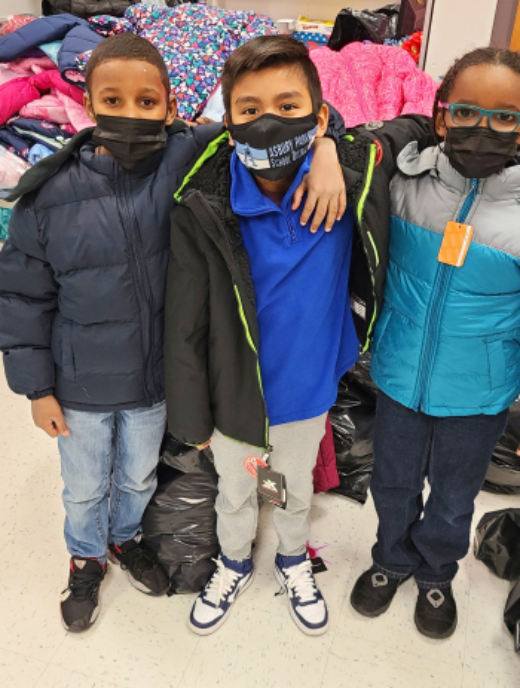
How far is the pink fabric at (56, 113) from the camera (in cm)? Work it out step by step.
Endpoints: (23, 106), (93, 125)
Actual size ≈ 32.6 cm
Apparent size = √((93 - 23)² + (125 - 106)²) = 73 px
Focal length ≈ 580 px
Distance = focal length · actual size / apparent size = 580 · 32.6 / 73 = 259.0 cm
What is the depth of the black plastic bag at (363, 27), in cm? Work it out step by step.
Endpoints: (332, 30), (397, 25)
Actual size ≈ 33.7 cm
Apparent size = √((397 - 332)² + (30 - 25)²) = 65 px
Distance = focal length · actual size / apparent size = 580 · 33.7 / 65 = 300.7 cm
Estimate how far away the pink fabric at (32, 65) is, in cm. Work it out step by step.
Endpoints: (5, 68), (52, 60)
Actual size ≈ 22.3 cm
Apparent size = √((52 - 5)² + (68 - 60)²) = 48 px
Distance = focal length · actual size / apparent size = 580 · 22.3 / 48 = 269.5 cm
